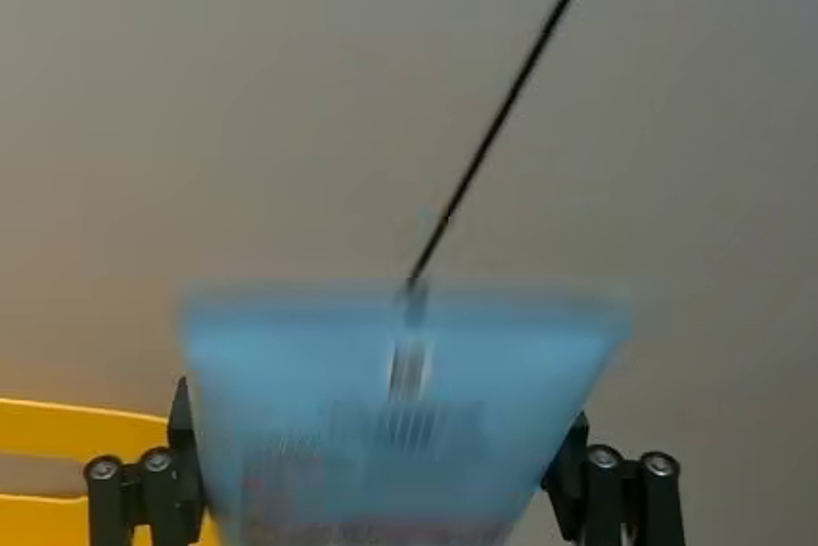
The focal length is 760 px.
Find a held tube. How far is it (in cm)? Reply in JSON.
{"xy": [439, 361], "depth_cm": 12.3}
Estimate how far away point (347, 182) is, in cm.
26.2
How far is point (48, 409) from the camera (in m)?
0.29
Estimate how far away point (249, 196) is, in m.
0.26
